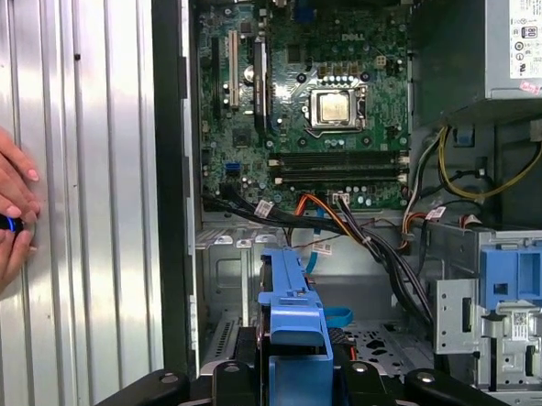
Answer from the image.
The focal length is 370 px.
Is the gap between the camera and pixel (503, 114) smaller than 70 cm?
[A] No
[B] Yes
[B]
Quick check: how far is pixel (407, 175) from pixel (392, 348)?
[A] 61.1 cm
[B] 34.9 cm
[C] 11.4 cm
[D] 19.9 cm
[D]
Pixel (414, 398) and pixel (329, 252): which is further from the camera?
[A] pixel (329, 252)
[B] pixel (414, 398)
[A]
